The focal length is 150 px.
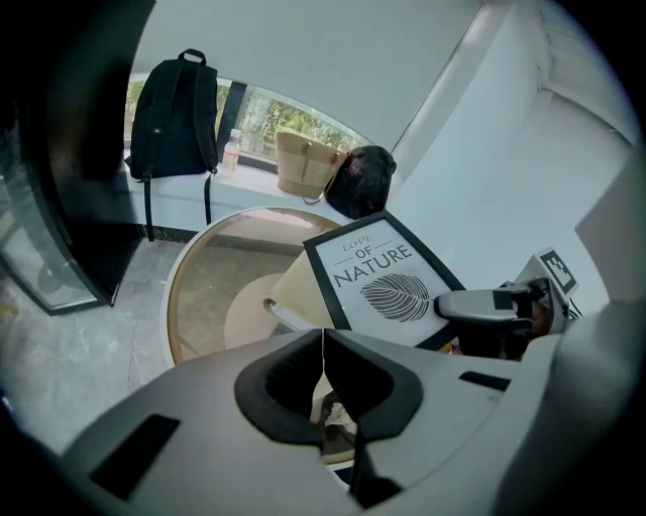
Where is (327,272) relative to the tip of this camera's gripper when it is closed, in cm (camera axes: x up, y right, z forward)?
(3.3, -0.3, 7.1)

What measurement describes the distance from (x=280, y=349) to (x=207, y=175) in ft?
2.48

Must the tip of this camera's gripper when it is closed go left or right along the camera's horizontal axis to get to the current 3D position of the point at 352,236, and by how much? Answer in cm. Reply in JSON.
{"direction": "right", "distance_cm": 3.3}

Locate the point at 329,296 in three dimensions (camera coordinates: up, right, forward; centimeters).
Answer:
(-4.6, 0.7, 16.4)

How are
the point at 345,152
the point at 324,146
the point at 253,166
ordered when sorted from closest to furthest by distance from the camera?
the point at 324,146 < the point at 345,152 < the point at 253,166

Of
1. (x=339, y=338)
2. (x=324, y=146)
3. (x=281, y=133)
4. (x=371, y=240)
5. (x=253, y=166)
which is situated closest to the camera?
(x=339, y=338)

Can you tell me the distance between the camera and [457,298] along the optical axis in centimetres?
11.9

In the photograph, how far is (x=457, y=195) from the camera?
88.6cm

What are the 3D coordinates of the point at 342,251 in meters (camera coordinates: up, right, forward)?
(0.005, 0.025, 0.195)

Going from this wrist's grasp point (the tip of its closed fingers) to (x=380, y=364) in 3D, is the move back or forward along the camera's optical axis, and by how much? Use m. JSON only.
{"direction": "back", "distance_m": 0.051}

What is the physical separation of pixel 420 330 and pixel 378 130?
104.4 cm

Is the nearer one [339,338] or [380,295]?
[339,338]

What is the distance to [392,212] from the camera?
943 millimetres

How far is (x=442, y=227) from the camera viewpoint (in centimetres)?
110.4

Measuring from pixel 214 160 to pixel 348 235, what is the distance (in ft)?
2.22

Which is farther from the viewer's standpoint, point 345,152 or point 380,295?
point 345,152

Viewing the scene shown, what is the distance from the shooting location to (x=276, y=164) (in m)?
0.82

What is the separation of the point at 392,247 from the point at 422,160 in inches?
34.87

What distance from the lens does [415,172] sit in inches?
29.69

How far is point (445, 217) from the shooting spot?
1027mm

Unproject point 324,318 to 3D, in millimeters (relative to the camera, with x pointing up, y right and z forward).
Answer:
(-84, 2, 192)

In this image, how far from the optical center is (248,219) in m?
0.38

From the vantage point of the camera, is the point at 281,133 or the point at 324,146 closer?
the point at 281,133

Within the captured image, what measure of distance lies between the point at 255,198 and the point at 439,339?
0.76 m

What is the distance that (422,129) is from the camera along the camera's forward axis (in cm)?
67.7

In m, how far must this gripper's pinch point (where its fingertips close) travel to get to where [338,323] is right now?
0.04

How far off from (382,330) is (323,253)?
0.372 ft
